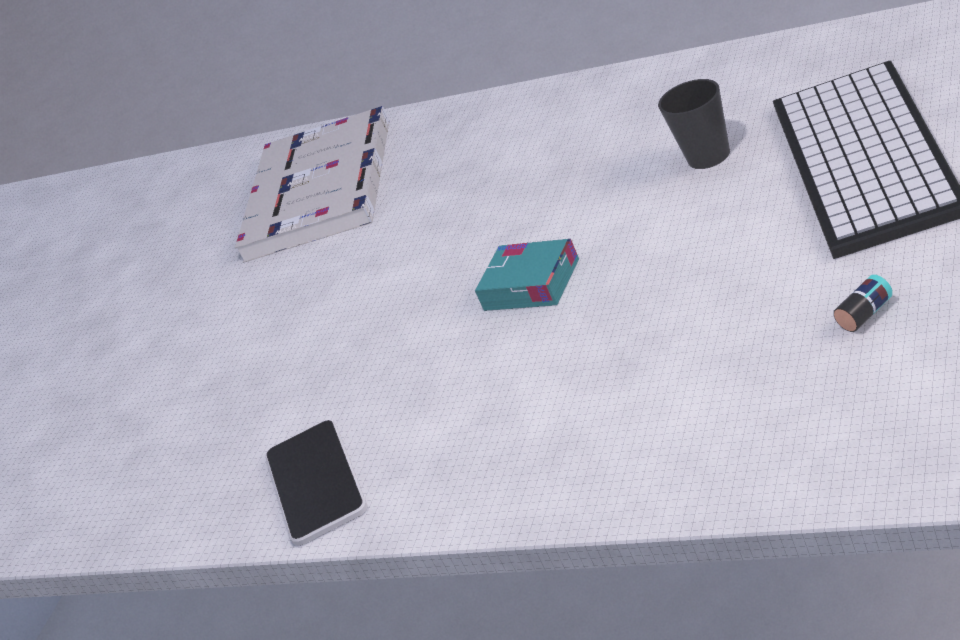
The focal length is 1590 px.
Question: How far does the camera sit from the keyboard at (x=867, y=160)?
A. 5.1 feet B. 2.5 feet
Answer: A

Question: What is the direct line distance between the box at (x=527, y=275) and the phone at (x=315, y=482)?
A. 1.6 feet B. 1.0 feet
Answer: B

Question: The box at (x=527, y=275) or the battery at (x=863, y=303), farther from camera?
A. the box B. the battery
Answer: A

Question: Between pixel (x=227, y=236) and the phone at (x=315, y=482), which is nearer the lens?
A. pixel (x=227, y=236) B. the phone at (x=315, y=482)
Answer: B

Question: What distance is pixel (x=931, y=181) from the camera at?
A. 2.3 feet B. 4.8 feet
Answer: B

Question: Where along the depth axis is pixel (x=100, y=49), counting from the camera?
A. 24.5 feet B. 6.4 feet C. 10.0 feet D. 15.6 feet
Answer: D

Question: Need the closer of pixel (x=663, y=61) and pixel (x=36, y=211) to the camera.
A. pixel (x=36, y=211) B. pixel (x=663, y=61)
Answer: B

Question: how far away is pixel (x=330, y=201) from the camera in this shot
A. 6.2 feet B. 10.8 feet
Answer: A

